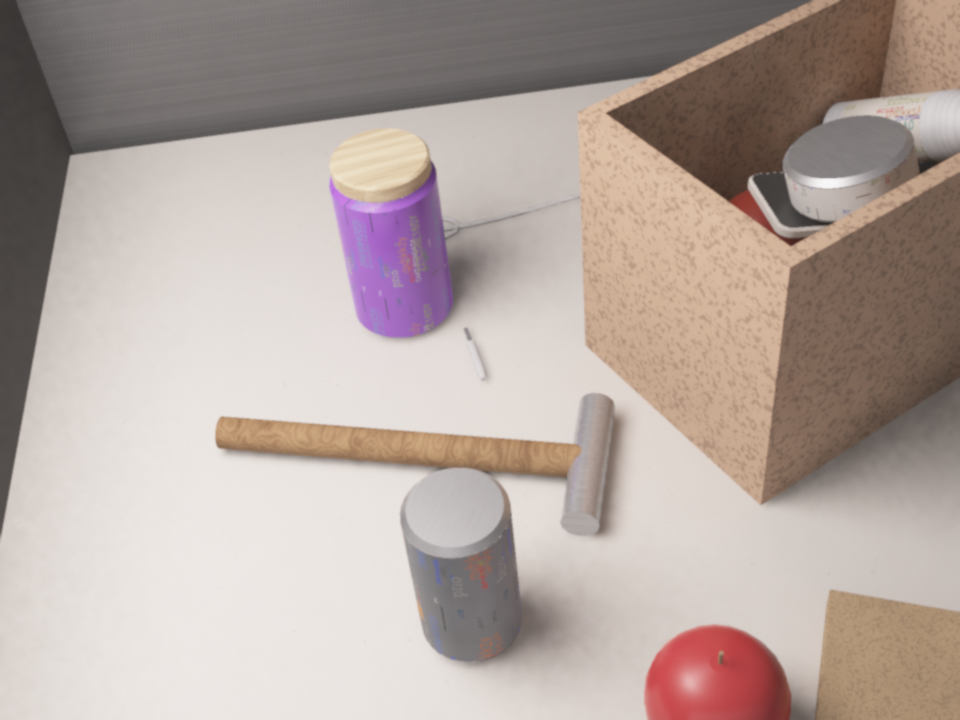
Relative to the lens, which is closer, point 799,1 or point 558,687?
point 558,687

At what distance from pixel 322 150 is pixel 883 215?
615mm

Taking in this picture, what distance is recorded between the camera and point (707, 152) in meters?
0.934

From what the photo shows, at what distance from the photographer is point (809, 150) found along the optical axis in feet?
2.831

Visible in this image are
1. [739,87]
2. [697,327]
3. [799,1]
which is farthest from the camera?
[799,1]

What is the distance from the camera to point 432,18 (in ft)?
3.945

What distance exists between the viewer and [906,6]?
953mm

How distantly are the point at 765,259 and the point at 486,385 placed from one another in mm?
300

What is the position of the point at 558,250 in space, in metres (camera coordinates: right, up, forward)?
(0.067, 0.093, 1.089)

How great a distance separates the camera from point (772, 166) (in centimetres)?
99.1

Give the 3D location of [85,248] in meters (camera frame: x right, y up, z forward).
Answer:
(-0.352, 0.100, 1.143)

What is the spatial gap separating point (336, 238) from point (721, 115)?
0.370m

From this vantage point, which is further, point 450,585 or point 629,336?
point 629,336

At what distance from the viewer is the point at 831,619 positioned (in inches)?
31.30

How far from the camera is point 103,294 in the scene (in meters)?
1.097

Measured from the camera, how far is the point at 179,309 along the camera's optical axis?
1076 mm

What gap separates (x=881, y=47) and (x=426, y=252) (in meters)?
0.383
